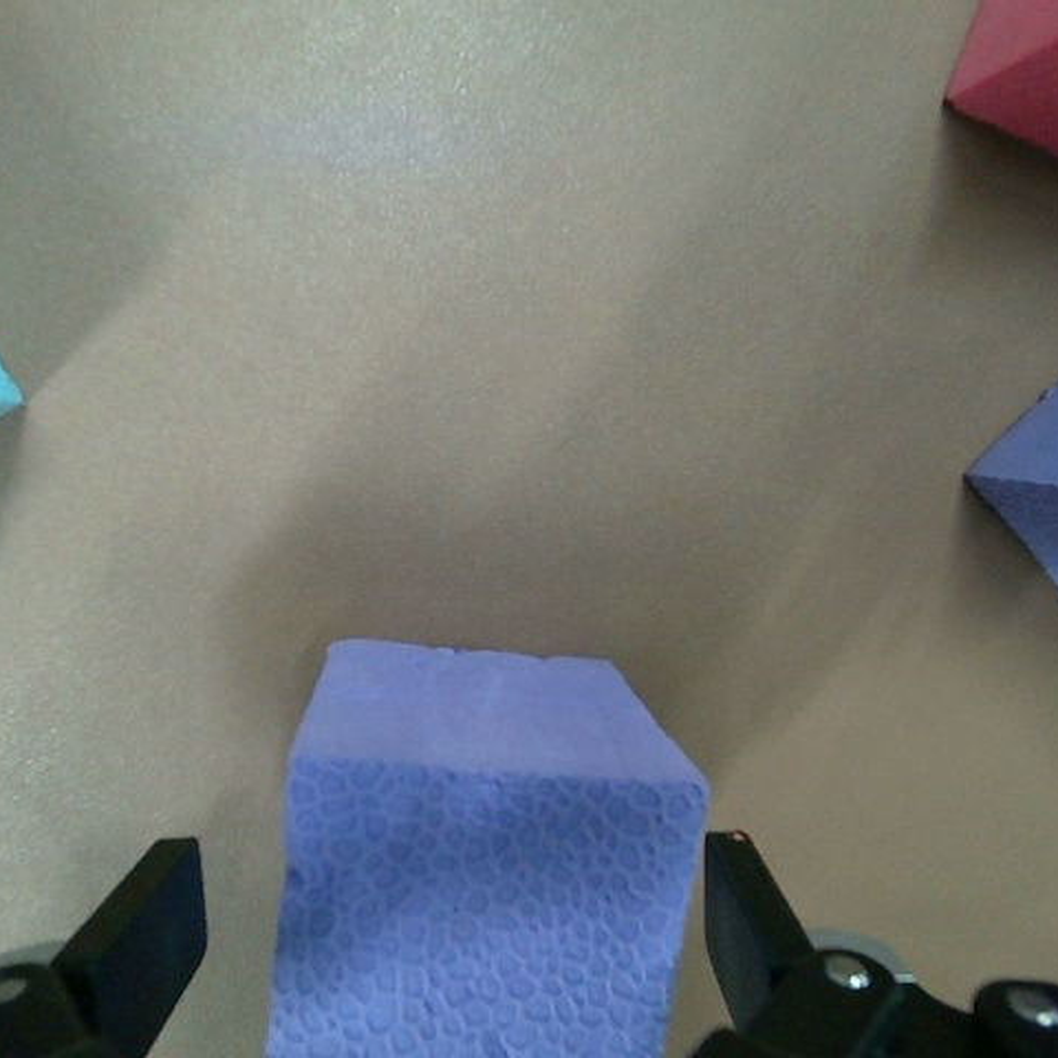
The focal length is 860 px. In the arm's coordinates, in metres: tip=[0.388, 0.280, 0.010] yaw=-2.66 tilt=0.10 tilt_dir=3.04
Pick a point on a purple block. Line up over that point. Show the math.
Purple block: at (490, 882)
Spot straight below the gripper: (456, 843)
Gap right in the picture ≈ 0.003 m
Gap up in the picture ≈ 0.020 m, ignoring height (the point only appears below the landing spot because of the viewpoint)
Picture right, in the arm's axes = (cos(yaw), sin(yaw)) = (cos(-2.66), sin(-2.66)) = (-0.886, -0.463)
Picture up, in the arm's axes = (-sin(yaw), cos(yaw)) = (0.463, -0.886)
Move = gap right × picture right + gap up × picture up = 0.003 × (-0.886, -0.463) + 0.020 × (0.463, -0.886) = (0.007, -0.019) m
New position = tip + move = (0.388, 0.280) + (0.007, -0.019) = (0.395, 0.261) m
Length of the move = √(0.007² + (-0.019)²) = 0.02025 m
Lined up already (within 0.02 m)? 0.02025 ≥ 0.02, so no
